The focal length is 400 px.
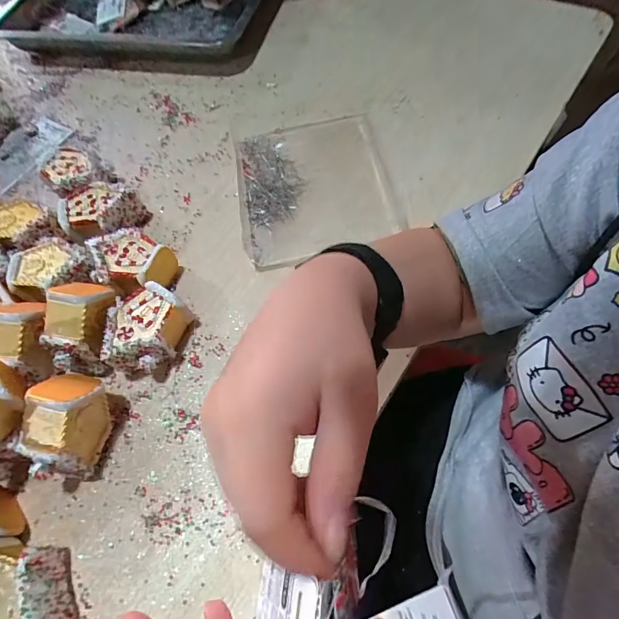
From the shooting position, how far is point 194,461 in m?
0.351

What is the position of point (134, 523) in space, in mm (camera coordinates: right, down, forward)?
(-146, 178, 333)

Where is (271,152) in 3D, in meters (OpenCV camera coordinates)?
(-0.047, -0.197, 0.503)

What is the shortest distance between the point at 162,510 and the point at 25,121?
1.985 ft

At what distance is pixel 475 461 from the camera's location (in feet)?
1.138

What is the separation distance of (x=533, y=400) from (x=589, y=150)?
15.1cm

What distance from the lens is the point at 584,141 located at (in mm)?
239

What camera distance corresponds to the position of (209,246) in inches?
17.91

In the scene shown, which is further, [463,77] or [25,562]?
[463,77]

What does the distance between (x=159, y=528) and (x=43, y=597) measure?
0.276 feet

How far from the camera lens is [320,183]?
0.483 metres

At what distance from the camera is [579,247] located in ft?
0.800

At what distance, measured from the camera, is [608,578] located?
0.203 m

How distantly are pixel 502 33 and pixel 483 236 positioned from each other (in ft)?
1.523

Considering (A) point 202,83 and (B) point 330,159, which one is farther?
(A) point 202,83

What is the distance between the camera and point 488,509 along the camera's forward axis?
0.323m

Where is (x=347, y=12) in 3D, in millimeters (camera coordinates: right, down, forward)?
(57, -450, 605)

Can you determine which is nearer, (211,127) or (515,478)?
(515,478)

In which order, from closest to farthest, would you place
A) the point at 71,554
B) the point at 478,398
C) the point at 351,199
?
the point at 71,554, the point at 478,398, the point at 351,199

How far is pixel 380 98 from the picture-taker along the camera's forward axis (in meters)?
0.534

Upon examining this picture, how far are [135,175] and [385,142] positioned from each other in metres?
0.325

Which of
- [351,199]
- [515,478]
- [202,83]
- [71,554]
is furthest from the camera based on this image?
[202,83]

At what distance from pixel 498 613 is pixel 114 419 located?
1.163 ft
